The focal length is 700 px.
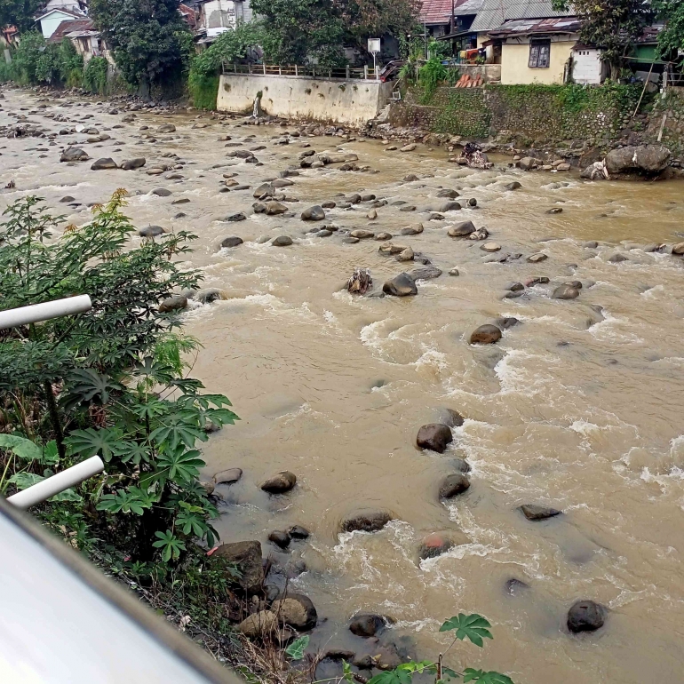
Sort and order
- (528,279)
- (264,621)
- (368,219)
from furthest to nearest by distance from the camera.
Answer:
(368,219), (528,279), (264,621)

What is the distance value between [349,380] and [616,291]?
478 centimetres

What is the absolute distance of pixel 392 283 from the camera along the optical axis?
1076 cm

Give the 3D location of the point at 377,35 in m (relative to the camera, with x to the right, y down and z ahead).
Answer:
(1.35, -11.45, 26.27)

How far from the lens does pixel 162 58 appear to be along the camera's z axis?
108ft

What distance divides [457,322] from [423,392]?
2.04 metres

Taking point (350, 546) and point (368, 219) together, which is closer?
point (350, 546)

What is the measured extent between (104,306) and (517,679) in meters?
3.67

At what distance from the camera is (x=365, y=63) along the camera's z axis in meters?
27.3

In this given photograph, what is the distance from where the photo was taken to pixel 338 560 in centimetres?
564

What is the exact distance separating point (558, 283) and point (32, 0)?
54.7 m

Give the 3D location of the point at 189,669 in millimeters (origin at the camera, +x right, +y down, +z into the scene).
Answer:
(-120, 258, 552)

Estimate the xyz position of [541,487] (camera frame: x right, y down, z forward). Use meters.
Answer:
(1.83, 1.33, 6.43)

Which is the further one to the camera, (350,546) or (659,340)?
(659,340)

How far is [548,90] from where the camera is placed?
65.6 ft

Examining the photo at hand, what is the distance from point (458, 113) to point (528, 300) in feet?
44.8

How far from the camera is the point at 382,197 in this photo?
1658cm

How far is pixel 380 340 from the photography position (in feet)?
30.9

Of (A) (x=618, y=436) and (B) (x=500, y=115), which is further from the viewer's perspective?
(B) (x=500, y=115)

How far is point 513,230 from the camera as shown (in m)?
13.8

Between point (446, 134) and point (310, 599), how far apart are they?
1971 cm

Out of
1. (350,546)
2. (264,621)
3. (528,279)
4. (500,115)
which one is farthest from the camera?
(500,115)

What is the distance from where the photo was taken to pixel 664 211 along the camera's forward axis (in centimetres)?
1436
